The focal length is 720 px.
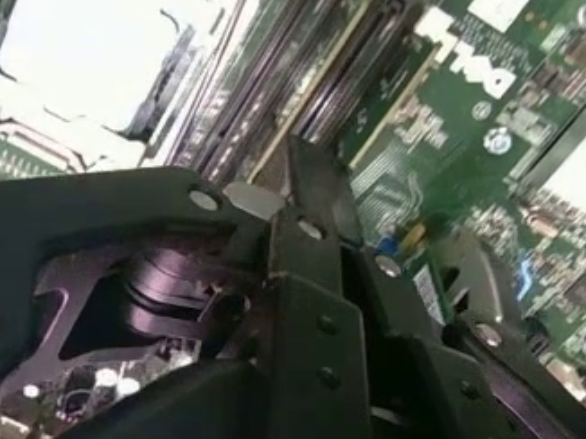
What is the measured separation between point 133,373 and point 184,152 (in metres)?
0.09

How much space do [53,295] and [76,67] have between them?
0.12m

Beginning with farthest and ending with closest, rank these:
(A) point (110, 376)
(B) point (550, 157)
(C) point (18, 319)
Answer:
(A) point (110, 376) > (B) point (550, 157) > (C) point (18, 319)

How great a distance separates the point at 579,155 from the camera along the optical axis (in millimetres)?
211

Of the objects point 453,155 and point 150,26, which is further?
point 453,155

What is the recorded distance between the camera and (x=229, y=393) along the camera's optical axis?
8.5 centimetres

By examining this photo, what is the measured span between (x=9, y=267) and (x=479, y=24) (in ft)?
0.53

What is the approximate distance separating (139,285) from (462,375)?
0.05 m

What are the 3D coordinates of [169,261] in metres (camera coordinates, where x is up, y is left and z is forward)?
(-0.007, 0.019, 0.111)

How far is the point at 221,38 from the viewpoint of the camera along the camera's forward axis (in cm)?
20.3

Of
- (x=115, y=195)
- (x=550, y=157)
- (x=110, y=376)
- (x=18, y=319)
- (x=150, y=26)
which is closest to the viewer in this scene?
(x=18, y=319)

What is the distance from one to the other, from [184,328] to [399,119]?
0.407ft

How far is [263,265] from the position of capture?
0.12m

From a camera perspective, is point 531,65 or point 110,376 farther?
point 110,376

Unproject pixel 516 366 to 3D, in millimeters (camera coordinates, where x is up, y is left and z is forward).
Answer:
(-25, -38, 122)

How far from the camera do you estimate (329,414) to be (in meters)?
0.08

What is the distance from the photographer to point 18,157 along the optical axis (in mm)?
227

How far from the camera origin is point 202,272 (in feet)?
0.37

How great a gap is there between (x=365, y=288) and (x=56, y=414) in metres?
0.19

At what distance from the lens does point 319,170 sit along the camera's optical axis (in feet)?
0.52

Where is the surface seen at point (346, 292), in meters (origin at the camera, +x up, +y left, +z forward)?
(-0.013, -0.009, 0.128)

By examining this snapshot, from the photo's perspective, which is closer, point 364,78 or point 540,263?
point 364,78

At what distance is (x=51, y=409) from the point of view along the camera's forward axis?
0.28 m
